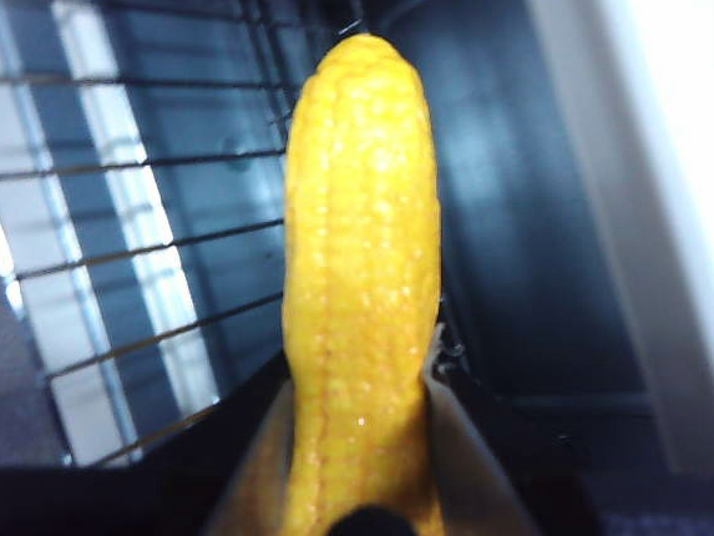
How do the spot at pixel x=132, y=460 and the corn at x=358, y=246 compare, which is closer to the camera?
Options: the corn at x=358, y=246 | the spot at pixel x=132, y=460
the corn at x=358, y=246
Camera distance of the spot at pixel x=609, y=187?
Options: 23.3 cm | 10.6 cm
10.6 cm
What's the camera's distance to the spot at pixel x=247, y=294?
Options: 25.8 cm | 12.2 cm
25.8 cm
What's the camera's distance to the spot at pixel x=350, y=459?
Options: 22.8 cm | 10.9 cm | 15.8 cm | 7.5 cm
10.9 cm
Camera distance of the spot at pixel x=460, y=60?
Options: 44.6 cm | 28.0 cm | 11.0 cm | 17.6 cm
28.0 cm
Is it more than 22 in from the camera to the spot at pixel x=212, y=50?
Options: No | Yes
No
